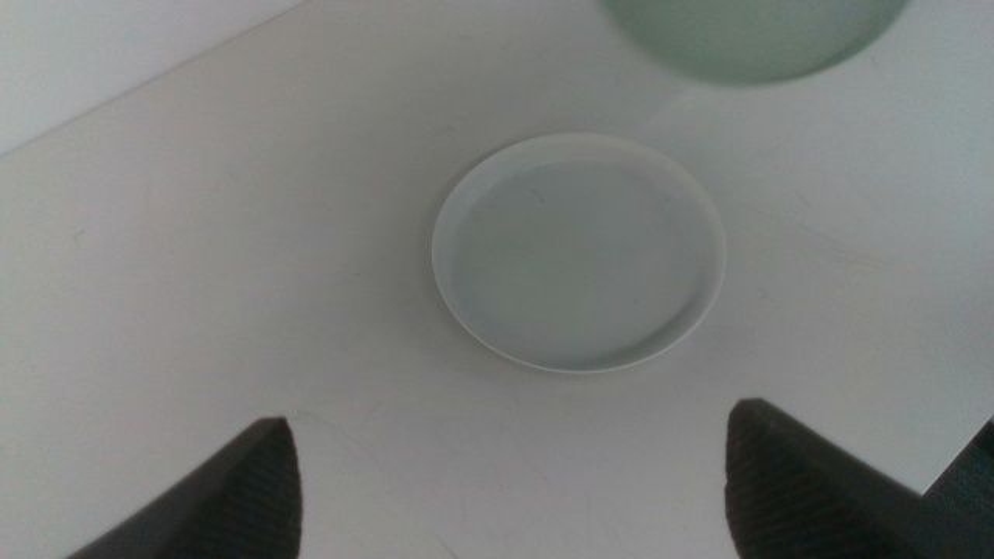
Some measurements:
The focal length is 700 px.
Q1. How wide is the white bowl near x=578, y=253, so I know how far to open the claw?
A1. Around 19.0 centimeters across.

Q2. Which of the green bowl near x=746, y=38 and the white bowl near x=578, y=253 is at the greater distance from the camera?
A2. The white bowl, by depth.

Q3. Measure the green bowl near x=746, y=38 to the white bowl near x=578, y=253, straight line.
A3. Roughly 16.1 centimeters in a straight line.

